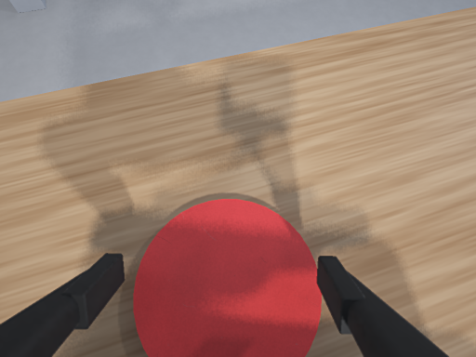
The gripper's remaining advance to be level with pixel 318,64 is 11.0 centimeters.
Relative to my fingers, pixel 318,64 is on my right.
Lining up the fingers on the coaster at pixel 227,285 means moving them 0.2 centimeters right and 1.6 centimeters down.
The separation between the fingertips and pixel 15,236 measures 11.4 centimeters.
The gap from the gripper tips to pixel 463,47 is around 25.9 centimeters.
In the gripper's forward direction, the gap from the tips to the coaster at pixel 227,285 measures 1.3 centimeters.
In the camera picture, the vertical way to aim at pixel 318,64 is up.
